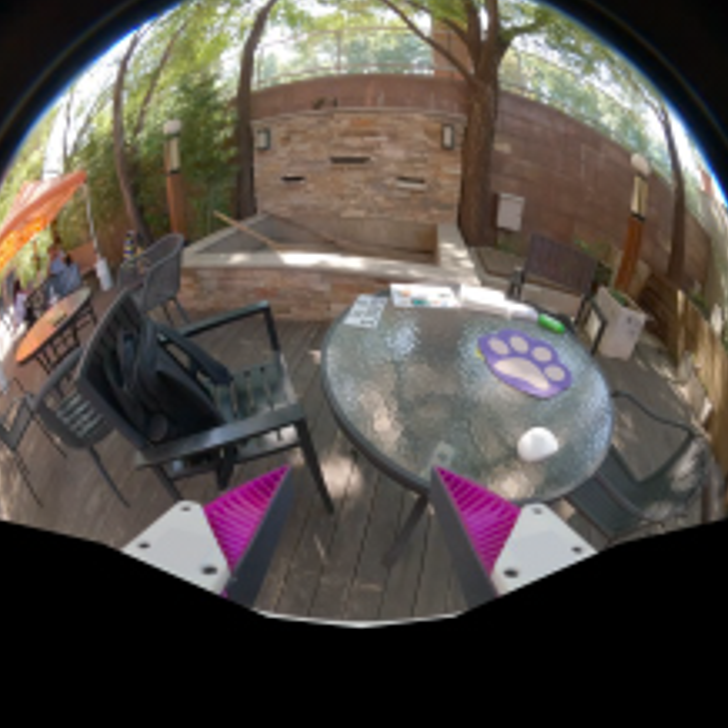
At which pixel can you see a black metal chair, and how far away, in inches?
(225, 439), 23 inches
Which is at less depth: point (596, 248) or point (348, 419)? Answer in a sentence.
Point (348, 419) is closer.
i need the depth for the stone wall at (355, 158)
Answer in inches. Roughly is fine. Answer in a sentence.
The camera is 110 inches from the stone wall at (355, 158).
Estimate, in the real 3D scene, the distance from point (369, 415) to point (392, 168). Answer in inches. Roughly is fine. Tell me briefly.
Estimated: 129 inches.
